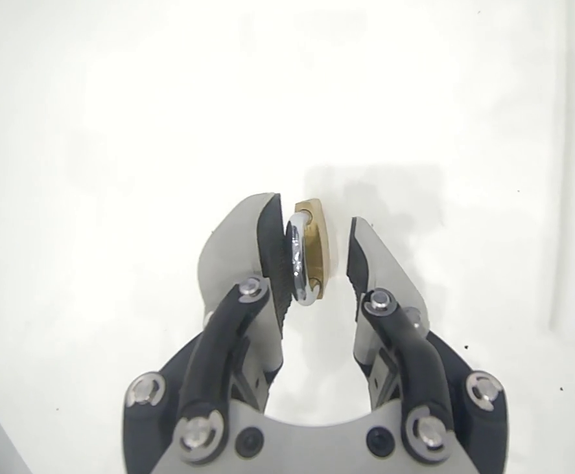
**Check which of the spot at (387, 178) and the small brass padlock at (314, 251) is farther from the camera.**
spot at (387, 178)

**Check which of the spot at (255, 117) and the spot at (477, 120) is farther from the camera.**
spot at (255, 117)

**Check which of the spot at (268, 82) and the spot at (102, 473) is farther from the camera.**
spot at (102, 473)

